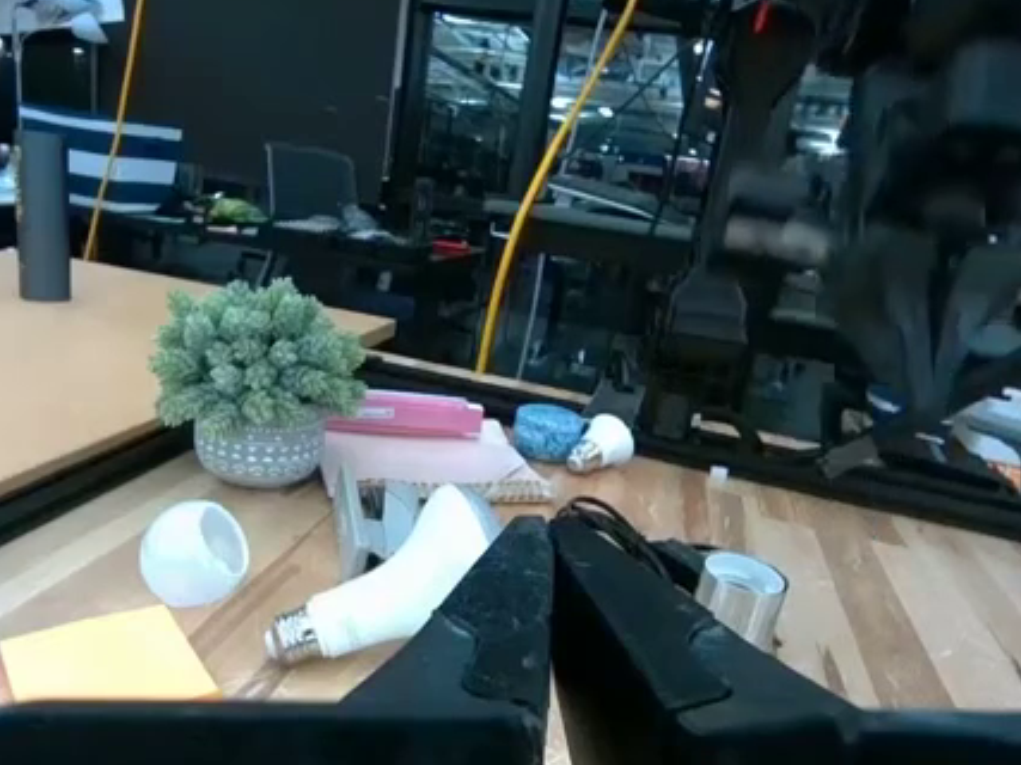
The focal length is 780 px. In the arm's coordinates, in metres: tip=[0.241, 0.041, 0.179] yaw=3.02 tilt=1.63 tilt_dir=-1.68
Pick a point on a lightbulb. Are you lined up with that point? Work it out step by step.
Lightbulb: pixel (414, 567)
Spot straight below the gripper: below the image
Offset right in the image ~ -0.015 m
Offset up in the image ~ 0.261 m
Image right, in the arm's axes = (cos(yaw), sin(yaw)) = (cos(3.02), sin(3.02)) = (-0.993, 0.121)
Image up, in the arm's axes = (-sin(yaw), cos(yaw)) = (-0.121, -0.993)
Move = offset right * image right + offset up * image up = -0.015 * (-0.993, 0.121) + 0.261 * (-0.121, -0.993) = (-0.017, -0.261) m
New position = tip + move = (0.241, 0.041) + (-0.017, -0.261) = (0.224, -0.220) m
Length of the move = sqrt((-0.017)**2 + (-0.261)**2) = 0.262 m
Lined up (within 0.02 m)? 0.262 >= 0.02, so no
